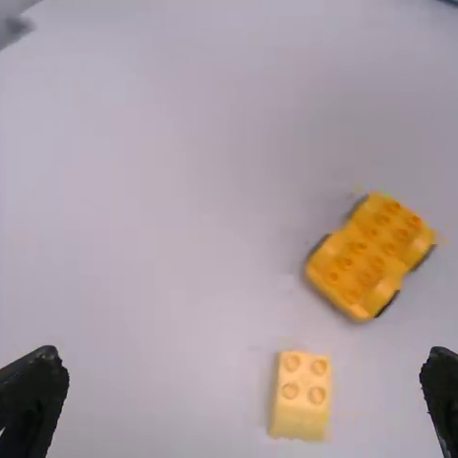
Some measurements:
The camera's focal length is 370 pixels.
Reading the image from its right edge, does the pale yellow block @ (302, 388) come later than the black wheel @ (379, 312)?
Yes.
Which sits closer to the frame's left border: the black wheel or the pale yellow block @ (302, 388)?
The pale yellow block.
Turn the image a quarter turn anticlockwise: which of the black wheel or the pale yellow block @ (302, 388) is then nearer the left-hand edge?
The black wheel.
